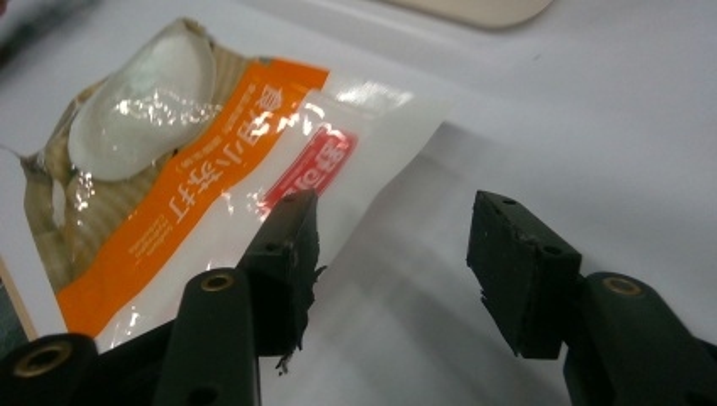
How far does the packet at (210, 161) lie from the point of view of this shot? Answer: 0.172 m.
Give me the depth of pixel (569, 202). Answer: 0.127 m.
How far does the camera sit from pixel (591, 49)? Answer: 0.150 m.
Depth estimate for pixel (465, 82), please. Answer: 0.162 m.
